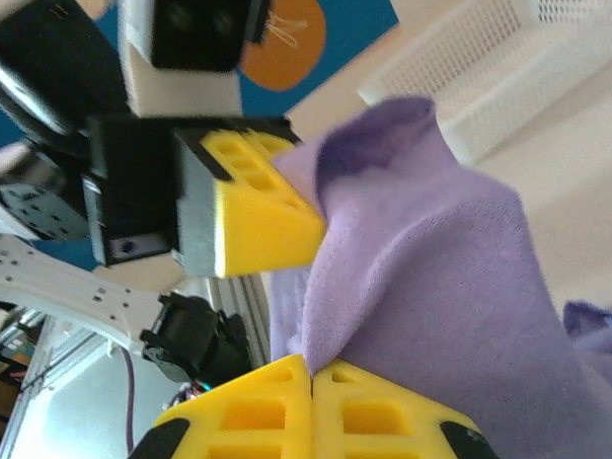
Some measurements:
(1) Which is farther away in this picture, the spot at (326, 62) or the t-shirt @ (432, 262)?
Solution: The spot at (326, 62)
